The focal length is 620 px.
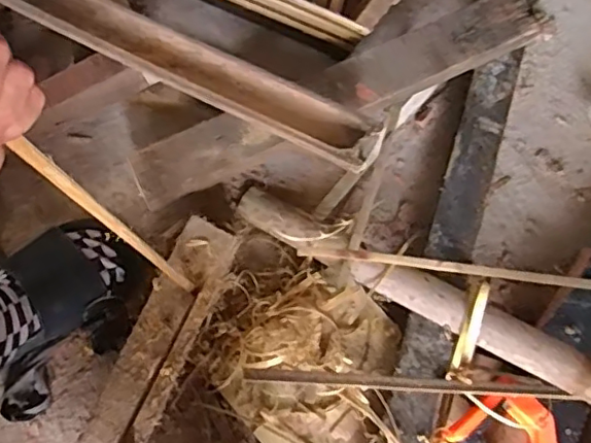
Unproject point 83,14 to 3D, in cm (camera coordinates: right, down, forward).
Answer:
(-24.4, -23.8, 68.0)

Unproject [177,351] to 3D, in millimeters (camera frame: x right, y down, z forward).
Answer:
(-124, 135, 637)

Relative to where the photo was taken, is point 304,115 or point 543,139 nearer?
point 304,115

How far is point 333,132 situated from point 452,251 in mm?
196

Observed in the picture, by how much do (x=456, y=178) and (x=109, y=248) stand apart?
0.414 meters

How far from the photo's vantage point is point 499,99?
79.0 cm

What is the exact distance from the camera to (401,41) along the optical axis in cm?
74.2

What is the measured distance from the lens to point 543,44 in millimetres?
877

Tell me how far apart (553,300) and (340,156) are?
12.43 inches

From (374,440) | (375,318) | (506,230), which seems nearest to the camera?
(374,440)

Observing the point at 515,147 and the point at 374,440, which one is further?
the point at 515,147

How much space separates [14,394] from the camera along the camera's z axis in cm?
67.2

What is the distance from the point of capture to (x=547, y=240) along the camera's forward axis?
808 millimetres

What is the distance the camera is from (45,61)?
78.6 centimetres

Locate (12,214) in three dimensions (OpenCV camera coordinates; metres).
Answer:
(-0.348, -0.008, 0.727)

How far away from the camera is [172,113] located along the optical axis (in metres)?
0.769

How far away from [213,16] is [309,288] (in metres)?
0.397

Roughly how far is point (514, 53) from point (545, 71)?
0.087 m

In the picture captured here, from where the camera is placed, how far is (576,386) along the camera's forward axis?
2.151 feet

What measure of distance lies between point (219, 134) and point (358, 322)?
271 millimetres

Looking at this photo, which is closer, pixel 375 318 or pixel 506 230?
pixel 375 318

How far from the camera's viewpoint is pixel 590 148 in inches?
33.30

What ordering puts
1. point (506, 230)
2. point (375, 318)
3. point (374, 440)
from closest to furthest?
point (374, 440) → point (375, 318) → point (506, 230)
